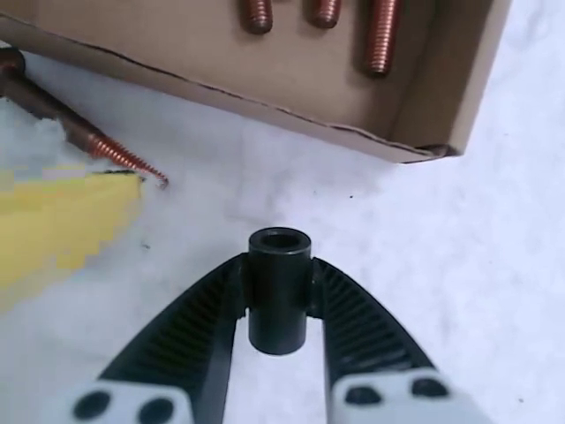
Q: From this vantage point, how far off is the point at (212, 299) in cm?
A: 11.1 cm.
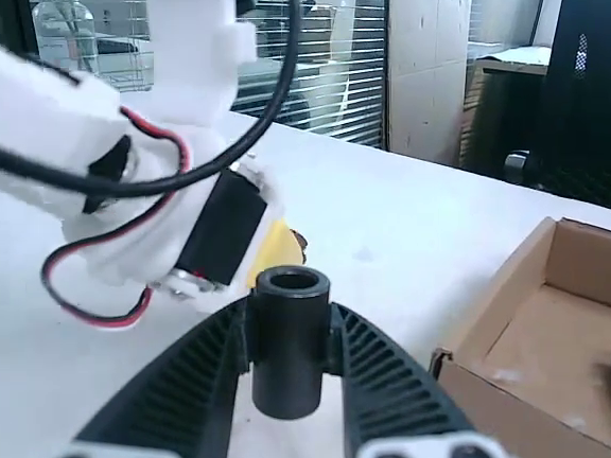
Q: From this vantage point, how far off is the point at (585, 381) in cm?
A: 20.5 cm.
